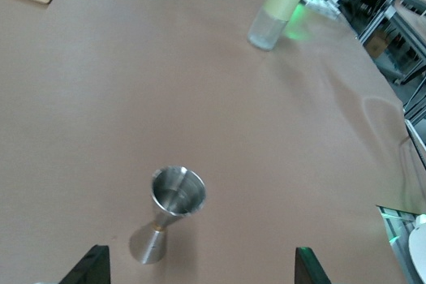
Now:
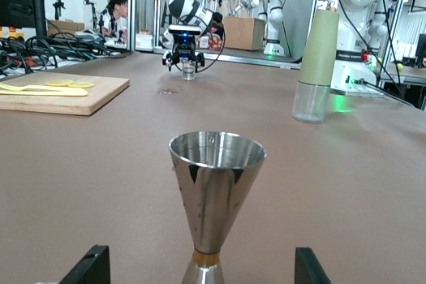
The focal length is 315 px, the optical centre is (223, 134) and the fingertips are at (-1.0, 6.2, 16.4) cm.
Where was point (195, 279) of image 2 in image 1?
[152, 233]
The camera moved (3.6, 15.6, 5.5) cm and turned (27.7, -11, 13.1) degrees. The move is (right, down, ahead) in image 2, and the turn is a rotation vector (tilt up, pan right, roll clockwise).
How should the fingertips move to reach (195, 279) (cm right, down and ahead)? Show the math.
In image 1: (152, 233)
Lens distortion: small
Without the rotation = (152, 233) rotated by (-27.7, 11, -13.1) degrees = (254, 457)
Parallax in y = 457 - 279 = 178 px
Pixels from centre = 457 - 134 = 323 px
Depth = (focal length · move down - pixels from centre · move ahead) / parallax = (315 · 15.6 - 323 · 5.5) / 178 = (4914 - 1776.5) / 178 = 3137.5 / 178 = 17.6 cm
Right of the camera = (x - centre x) · depth / focal length = (195 - 223) · 17.6 / 315 = -1.6 cm
Down from the camera = (y - centre y) · depth / focal length = (279 - 134) · 17.6 / 315 = 8.1 cm
From the fingertips = (right, down, depth) - fingertips = (-1.6, 8.1, 17.6) - (-1.0, 6.2, 16.4) = (-0.6, 1.9, 1.2) cm
Would the fingertips close on that exact spot? no
